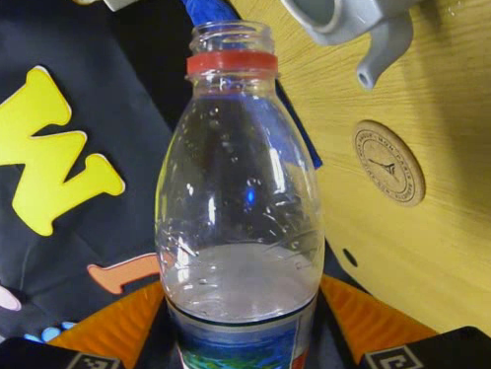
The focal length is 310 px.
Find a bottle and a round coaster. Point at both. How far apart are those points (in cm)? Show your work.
Bottle: at (240, 233), depth: about 8.6 cm
Round coaster: at (388, 161), depth: about 32.7 cm
Gap across the image: about 16.5 cm
Depth gap = 32.7 - 8.6 = 24.1 cm
Straight-line distance = sqrt(gap across the image^2 + depth gap^2) = sqrt(16.5^2 + 24.1^2) = 29.2 cm
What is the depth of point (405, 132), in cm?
27.2
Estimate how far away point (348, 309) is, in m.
0.096
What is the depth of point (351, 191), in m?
0.490
